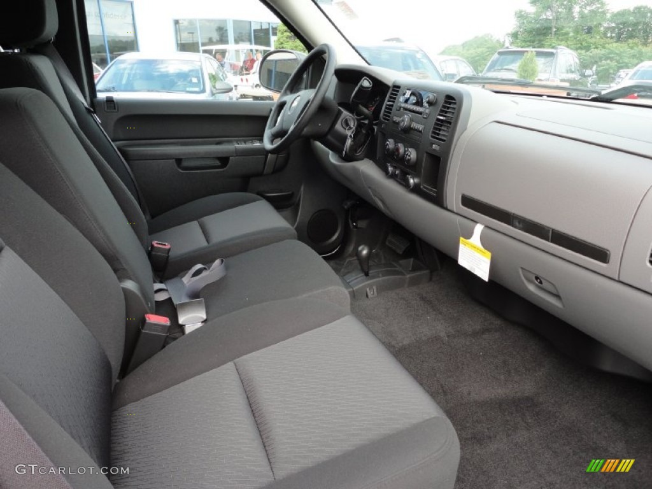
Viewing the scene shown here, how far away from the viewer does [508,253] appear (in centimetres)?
146

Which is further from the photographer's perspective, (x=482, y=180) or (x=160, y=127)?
(x=160, y=127)

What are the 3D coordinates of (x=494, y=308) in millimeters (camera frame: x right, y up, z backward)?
(664, -252, -2090)

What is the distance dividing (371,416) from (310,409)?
115 millimetres

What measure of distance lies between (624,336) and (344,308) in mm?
652

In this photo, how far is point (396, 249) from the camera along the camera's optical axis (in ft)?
8.05

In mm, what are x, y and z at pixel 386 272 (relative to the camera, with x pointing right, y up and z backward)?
(268, -123, -2363)

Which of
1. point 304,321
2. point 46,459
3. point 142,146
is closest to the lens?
point 46,459

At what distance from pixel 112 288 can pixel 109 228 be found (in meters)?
0.18

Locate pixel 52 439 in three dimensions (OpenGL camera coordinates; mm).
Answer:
(-295, -210, -573)

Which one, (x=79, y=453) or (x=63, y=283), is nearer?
(x=79, y=453)

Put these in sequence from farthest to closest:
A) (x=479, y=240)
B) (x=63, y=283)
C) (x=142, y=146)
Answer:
(x=142, y=146) → (x=479, y=240) → (x=63, y=283)

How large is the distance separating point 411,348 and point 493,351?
292mm

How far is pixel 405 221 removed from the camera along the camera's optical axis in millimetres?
2014

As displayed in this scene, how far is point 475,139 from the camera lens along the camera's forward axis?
1514mm

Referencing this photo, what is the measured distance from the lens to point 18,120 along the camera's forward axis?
3.63 feet

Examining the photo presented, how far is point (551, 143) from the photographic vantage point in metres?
1.31

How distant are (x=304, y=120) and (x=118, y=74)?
137cm

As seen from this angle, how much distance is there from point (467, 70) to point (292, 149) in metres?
0.89

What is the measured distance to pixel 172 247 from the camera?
1842 millimetres

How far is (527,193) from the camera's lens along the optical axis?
1319 millimetres

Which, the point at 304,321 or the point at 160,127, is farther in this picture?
the point at 160,127

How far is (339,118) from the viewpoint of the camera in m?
2.06
